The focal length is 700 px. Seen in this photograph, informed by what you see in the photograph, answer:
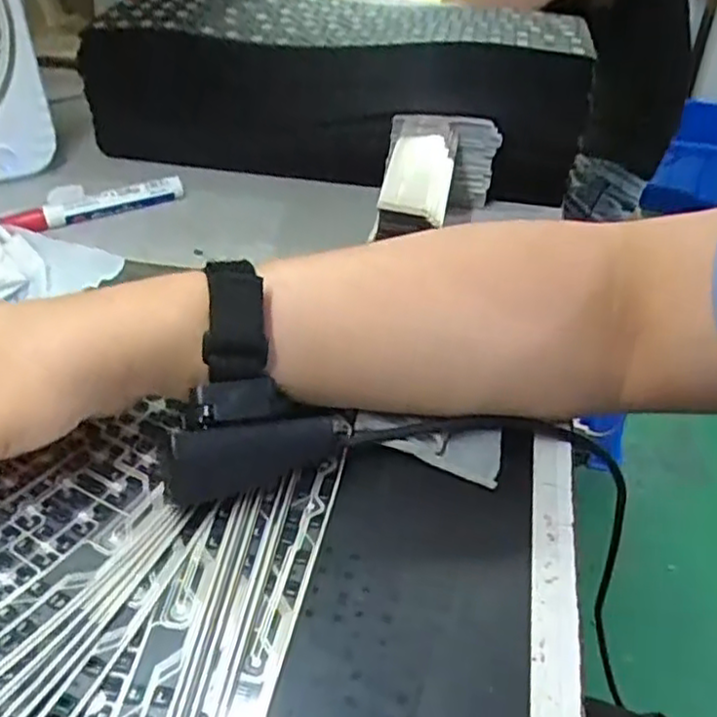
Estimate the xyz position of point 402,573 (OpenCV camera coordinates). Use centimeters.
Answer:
(1.8, 8.6, 28.3)

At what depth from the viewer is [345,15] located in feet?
1.811

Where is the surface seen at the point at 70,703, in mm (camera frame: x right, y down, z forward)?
(-95, 114, 234)

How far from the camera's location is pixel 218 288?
28.6 cm

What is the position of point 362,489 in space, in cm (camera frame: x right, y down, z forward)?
(0.2, 5.8, 31.0)

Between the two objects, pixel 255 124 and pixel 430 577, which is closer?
pixel 430 577

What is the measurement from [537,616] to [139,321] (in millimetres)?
194

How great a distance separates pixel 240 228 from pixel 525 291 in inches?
9.83

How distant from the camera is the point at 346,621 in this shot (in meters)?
0.264

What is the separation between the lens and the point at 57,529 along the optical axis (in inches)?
11.12

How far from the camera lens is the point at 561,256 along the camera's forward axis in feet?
1.046

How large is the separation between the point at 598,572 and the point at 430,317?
262 mm

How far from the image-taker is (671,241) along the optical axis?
31.5cm

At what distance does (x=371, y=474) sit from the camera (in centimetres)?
31.6

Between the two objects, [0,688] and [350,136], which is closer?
[0,688]

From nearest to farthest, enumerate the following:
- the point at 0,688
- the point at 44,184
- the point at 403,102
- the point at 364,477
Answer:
1. the point at 0,688
2. the point at 364,477
3. the point at 403,102
4. the point at 44,184

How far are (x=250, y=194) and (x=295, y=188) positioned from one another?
35 mm

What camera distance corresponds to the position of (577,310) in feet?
1.016

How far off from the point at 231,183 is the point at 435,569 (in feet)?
1.253

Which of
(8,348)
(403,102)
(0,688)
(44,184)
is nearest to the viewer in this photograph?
(0,688)

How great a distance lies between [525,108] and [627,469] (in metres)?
0.316

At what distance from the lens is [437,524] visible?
30.2cm

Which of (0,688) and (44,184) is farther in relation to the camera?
(44,184)
